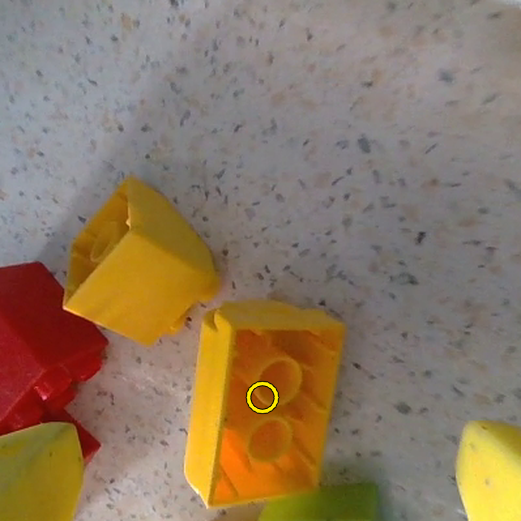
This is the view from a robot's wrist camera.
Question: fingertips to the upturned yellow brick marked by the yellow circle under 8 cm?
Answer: Yep

